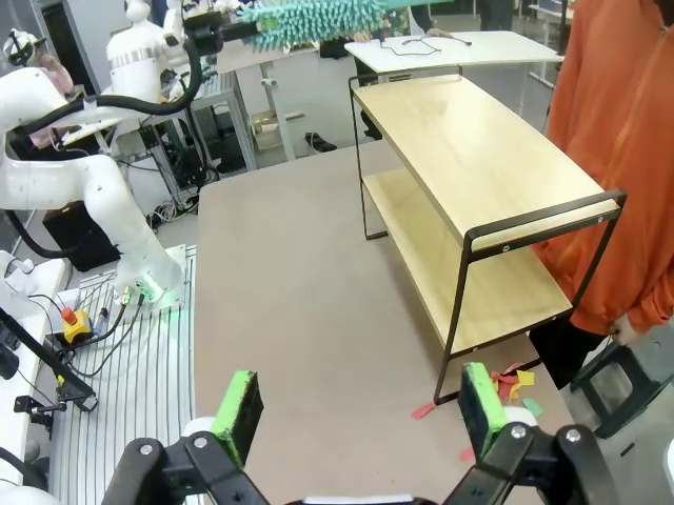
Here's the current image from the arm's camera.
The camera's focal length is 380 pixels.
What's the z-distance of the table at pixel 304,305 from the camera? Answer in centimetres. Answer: About 72.6 centimetres.
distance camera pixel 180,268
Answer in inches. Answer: About 40.3 inches.
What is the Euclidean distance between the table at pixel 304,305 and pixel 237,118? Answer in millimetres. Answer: About 1776 millimetres.
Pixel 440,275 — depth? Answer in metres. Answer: About 0.528 metres.
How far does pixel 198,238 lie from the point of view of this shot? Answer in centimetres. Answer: About 91.0 centimetres.
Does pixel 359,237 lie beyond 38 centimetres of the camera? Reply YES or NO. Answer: YES.
